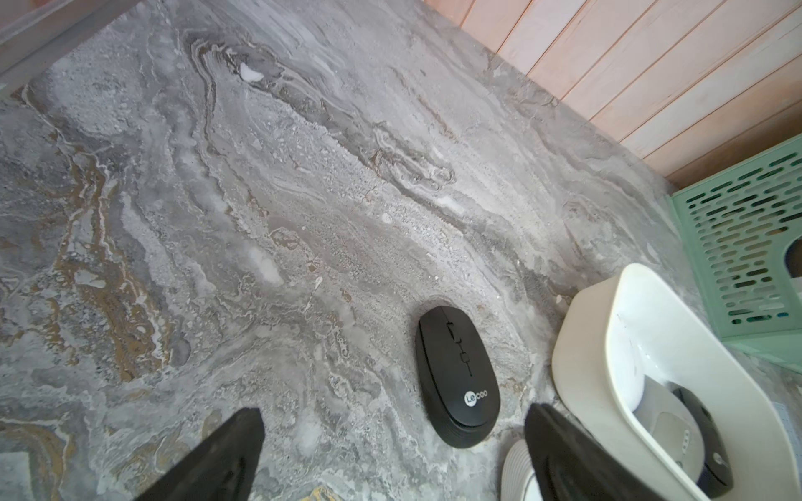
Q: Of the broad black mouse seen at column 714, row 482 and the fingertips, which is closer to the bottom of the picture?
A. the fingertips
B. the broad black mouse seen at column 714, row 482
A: B. the broad black mouse seen at column 714, row 482
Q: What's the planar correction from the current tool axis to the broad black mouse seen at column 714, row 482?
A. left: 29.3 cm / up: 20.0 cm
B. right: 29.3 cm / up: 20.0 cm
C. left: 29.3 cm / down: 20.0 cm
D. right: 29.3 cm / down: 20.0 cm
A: D. right: 29.3 cm / down: 20.0 cm
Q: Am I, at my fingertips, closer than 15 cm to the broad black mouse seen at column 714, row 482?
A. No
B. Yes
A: A. No
